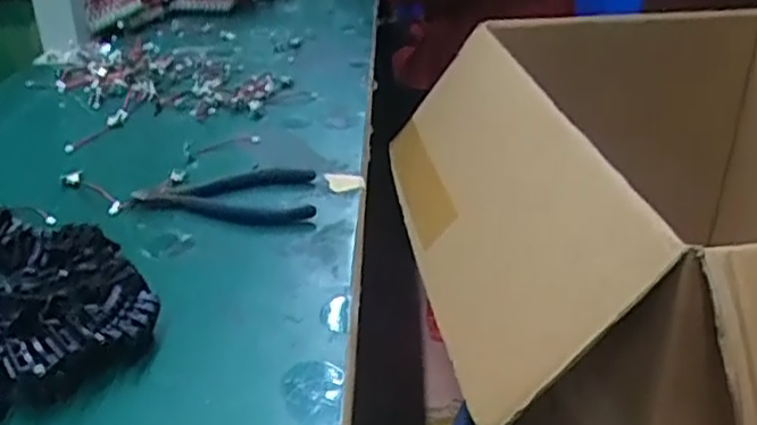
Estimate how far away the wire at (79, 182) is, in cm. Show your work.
Edges: (63, 174), (121, 211)
True span ≈ 4.5 cm
Span in pixels = sqrt((121 - 63)^2 + (211 - 174)^2) = 69 px
Focal length ≈ 730 px
Depth = focal length * true span / span in pixels = 730 * 4.5 / 69 = 47.6 cm
